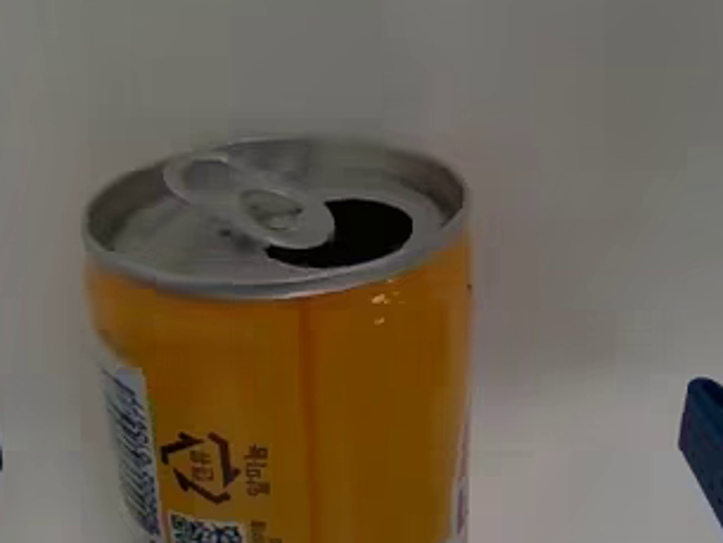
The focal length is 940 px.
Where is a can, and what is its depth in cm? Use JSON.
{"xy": [285, 380], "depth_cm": 10.8}
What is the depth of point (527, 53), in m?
0.14
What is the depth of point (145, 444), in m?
0.12
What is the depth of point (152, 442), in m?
0.12
